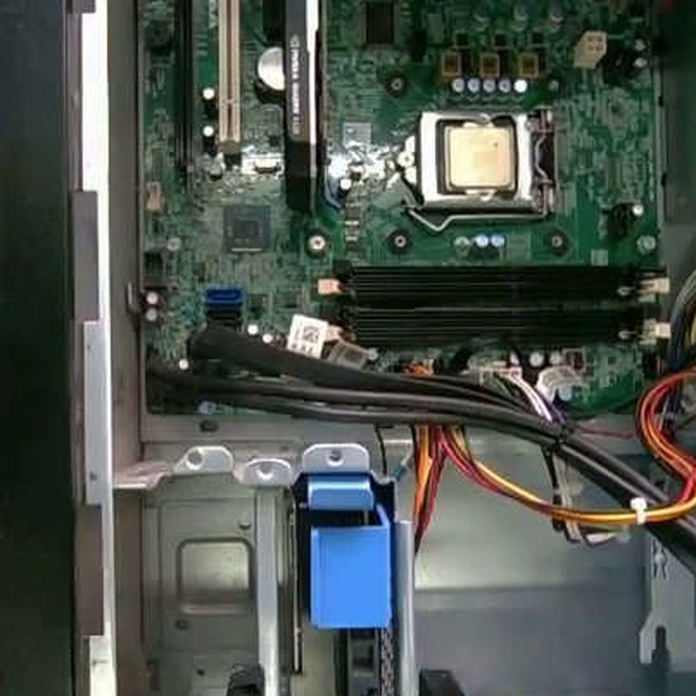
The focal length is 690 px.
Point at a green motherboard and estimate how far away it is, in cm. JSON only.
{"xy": [398, 61], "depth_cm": 32.2}
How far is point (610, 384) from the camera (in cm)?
32.5
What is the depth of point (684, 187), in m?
0.319
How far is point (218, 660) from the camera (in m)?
0.329
